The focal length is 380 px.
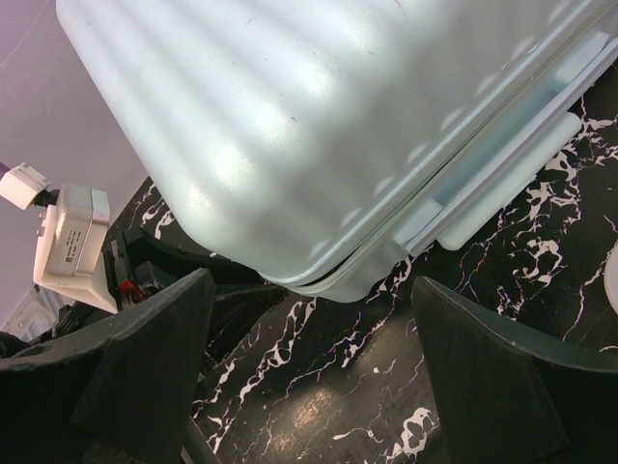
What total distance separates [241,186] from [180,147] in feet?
0.18

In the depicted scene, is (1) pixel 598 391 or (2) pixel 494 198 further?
(2) pixel 494 198

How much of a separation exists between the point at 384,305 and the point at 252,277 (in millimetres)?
146

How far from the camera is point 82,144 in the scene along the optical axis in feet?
1.94

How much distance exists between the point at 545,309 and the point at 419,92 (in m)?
0.24

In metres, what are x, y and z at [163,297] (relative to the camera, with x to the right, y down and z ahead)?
(-0.046, 0.019, 0.117)

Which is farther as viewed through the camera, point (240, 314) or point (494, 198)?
point (494, 198)

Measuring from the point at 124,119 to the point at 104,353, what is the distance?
23.4 cm

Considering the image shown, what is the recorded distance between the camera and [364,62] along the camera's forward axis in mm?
186

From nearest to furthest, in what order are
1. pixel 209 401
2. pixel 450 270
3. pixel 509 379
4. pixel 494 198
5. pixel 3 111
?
pixel 509 379, pixel 494 198, pixel 450 270, pixel 209 401, pixel 3 111

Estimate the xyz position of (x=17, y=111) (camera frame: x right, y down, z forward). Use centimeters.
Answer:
(-40.5, -17.1, 51.3)

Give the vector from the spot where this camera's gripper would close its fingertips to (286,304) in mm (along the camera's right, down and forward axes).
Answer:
(-29, 61, 290)

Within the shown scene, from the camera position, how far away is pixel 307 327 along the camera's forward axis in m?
0.42

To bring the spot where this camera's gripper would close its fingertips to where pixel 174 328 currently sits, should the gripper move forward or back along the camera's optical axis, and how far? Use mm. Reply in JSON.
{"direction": "back", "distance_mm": 38}

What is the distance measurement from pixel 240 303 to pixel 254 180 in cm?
11.5

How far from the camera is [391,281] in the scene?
1.291ft

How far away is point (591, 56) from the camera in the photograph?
0.921ft

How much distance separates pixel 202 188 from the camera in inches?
8.17

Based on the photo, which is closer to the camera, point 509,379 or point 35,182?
point 509,379

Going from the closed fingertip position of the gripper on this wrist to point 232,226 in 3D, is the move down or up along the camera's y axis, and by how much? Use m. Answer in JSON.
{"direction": "up", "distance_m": 0.024}

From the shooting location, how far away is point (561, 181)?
35.1 centimetres

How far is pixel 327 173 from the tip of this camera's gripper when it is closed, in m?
0.08

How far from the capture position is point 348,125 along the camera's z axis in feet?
0.63

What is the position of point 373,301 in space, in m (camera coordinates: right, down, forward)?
(0.063, 0.068, 0.396)

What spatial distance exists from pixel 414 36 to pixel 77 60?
0.53 metres

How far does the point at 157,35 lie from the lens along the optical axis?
26.7 centimetres

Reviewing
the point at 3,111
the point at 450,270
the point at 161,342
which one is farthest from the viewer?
the point at 3,111
